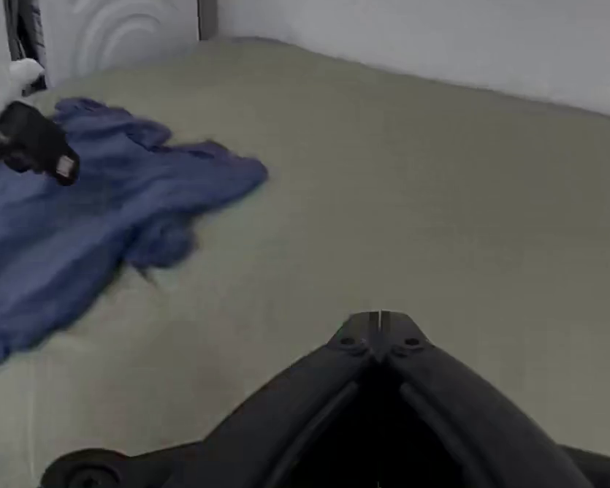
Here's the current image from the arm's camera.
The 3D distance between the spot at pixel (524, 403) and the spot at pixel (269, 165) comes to 42 cm.
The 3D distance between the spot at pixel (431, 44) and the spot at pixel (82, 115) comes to 82 cm.
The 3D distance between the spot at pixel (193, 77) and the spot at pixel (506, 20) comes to 75 cm.
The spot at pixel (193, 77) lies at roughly 88 cm from the camera.
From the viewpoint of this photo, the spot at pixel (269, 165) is 55 cm away.
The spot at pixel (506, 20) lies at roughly 78 cm from the camera.
